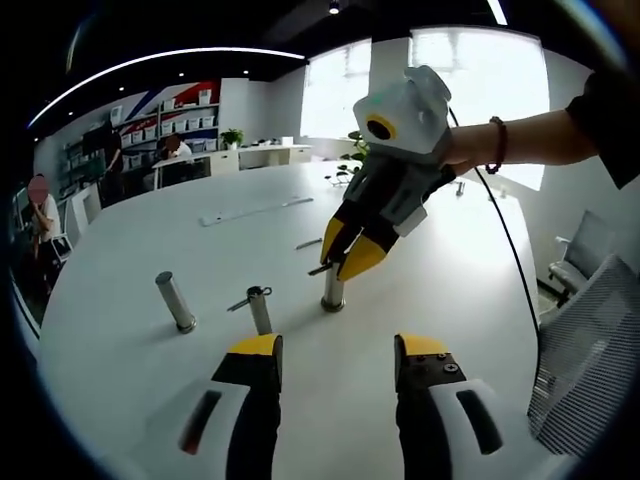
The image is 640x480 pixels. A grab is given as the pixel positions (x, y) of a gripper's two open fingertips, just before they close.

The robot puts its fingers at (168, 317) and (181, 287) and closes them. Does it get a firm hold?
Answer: Yes

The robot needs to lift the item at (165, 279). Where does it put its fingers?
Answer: [[158, 310], [191, 293]]

